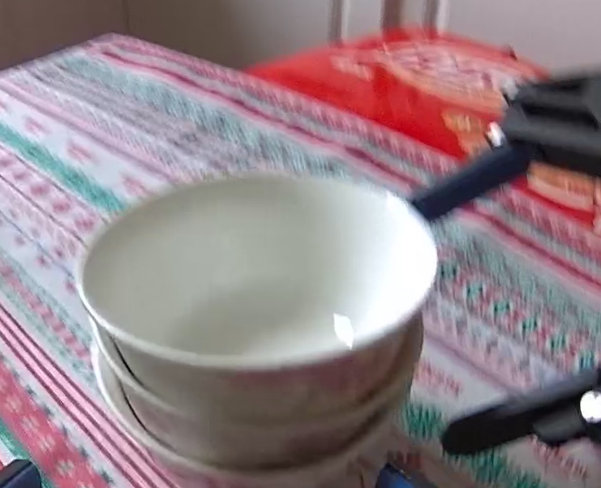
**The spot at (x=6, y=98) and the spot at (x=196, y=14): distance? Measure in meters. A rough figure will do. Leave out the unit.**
0.73

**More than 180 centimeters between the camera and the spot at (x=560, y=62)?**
no

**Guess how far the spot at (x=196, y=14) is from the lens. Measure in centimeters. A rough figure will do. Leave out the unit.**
114

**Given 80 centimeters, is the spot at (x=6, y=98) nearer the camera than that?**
yes

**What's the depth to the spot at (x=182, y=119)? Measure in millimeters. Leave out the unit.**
464

